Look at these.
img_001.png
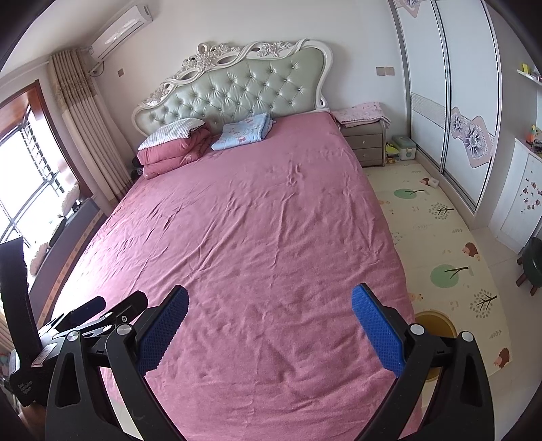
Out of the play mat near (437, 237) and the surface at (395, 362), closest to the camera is the surface at (395, 362).
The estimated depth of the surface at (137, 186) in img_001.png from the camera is 169.8 centimeters.
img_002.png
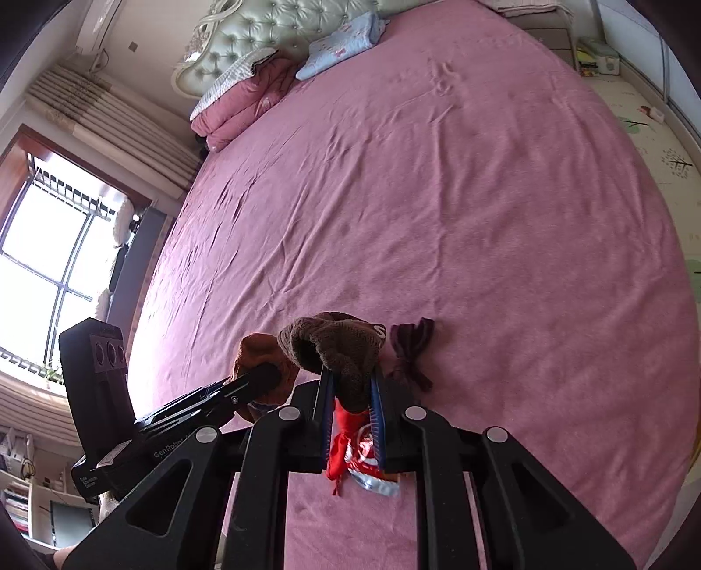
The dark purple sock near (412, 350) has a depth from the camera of 29.2 centimeters.
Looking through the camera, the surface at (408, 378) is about 28.1 centimeters away.
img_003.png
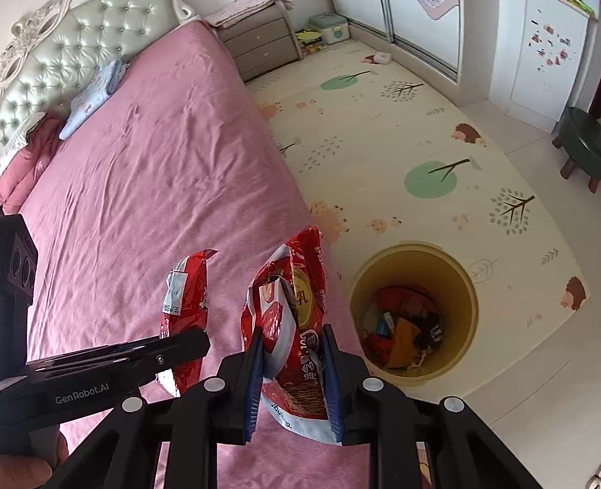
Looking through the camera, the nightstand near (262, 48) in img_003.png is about 131.4 centimeters away.
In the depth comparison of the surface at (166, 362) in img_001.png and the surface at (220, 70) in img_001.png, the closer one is the surface at (166, 362) in img_001.png.
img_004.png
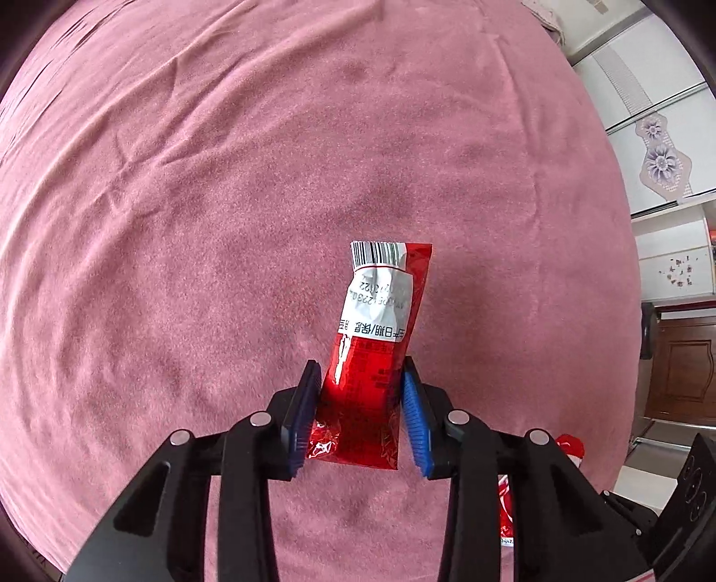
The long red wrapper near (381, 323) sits 10.2 centimeters from the camera.
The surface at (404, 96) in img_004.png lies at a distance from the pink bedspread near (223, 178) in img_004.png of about 14.5 centimeters.
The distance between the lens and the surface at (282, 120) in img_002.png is 91.3 centimeters.
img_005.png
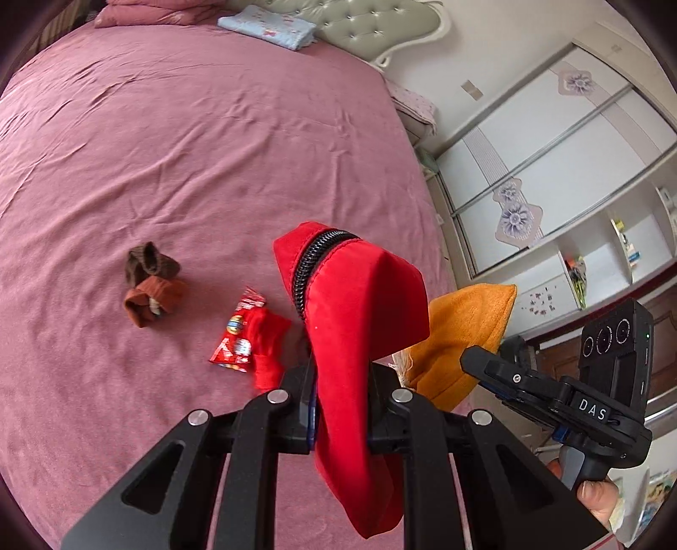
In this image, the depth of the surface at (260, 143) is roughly 45.4 centimeters.
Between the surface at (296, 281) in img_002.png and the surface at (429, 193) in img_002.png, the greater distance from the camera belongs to the surface at (296, 281) in img_002.png.
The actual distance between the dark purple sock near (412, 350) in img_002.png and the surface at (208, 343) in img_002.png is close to 50.7 centimeters.
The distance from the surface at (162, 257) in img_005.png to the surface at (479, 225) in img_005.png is 181.5 centimeters.
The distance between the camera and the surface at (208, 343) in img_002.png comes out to 58.3 centimeters.
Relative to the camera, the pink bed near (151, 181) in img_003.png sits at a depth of 47.0 centimeters.
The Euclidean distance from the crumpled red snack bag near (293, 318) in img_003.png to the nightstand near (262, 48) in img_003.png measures 172.8 centimeters.
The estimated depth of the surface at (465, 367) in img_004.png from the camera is 15.8 centimeters.
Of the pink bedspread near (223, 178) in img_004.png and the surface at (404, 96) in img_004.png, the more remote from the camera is the surface at (404, 96) in img_004.png.
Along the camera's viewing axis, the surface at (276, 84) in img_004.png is 14.1 centimeters out.
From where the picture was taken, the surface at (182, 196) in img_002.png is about 178.9 centimeters away.
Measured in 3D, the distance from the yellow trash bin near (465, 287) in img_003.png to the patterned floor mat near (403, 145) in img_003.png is 68.8 centimeters.
